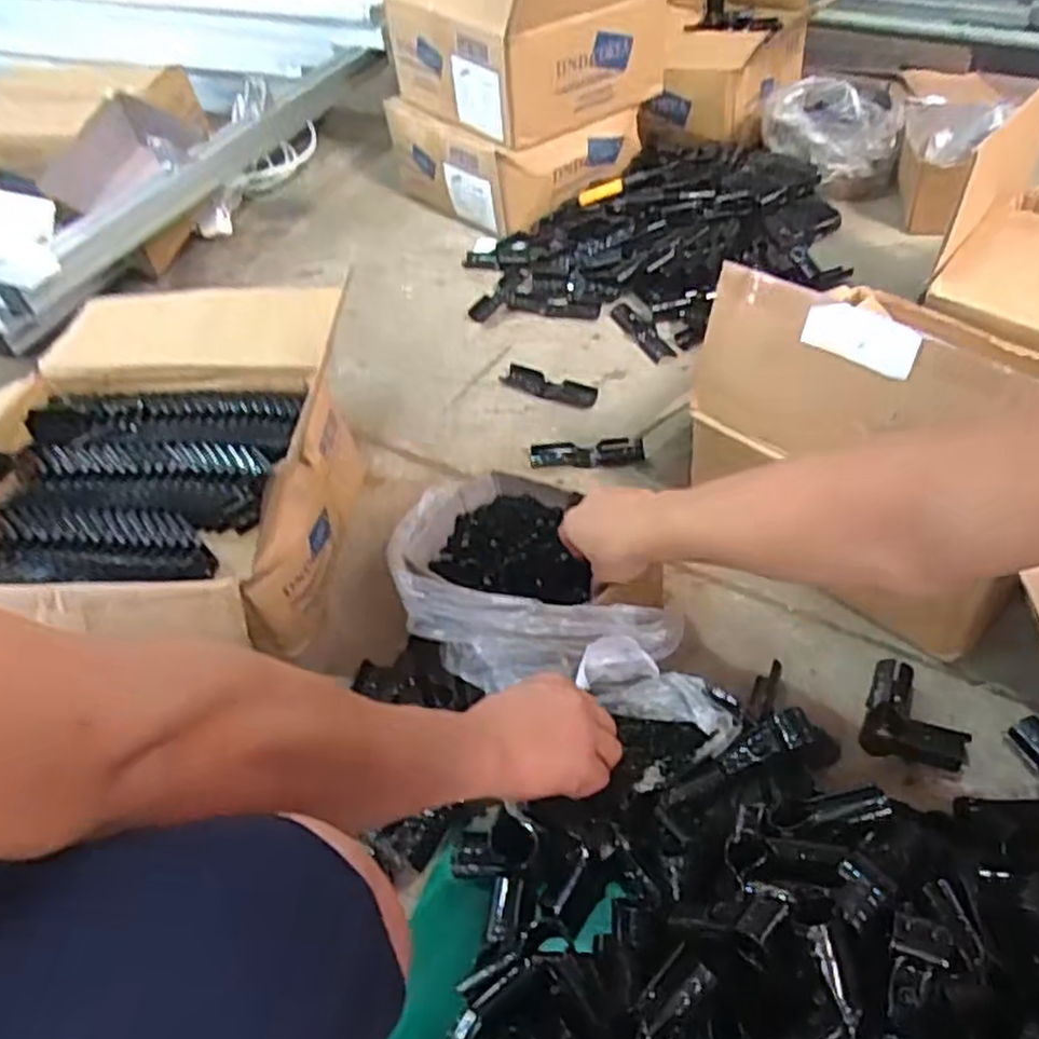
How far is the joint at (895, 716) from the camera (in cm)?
66.8
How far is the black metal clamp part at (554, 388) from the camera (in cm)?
98.4
